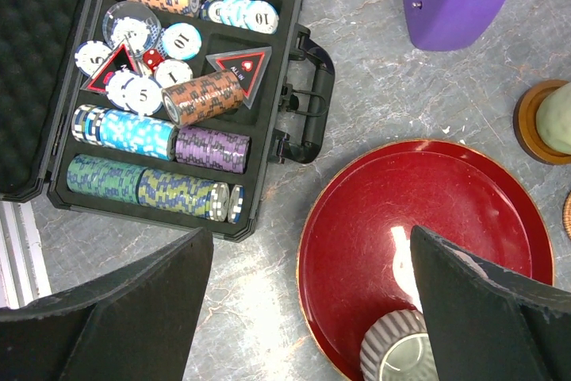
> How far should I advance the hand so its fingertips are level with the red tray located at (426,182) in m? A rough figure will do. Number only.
0.19
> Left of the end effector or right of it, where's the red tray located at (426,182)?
right
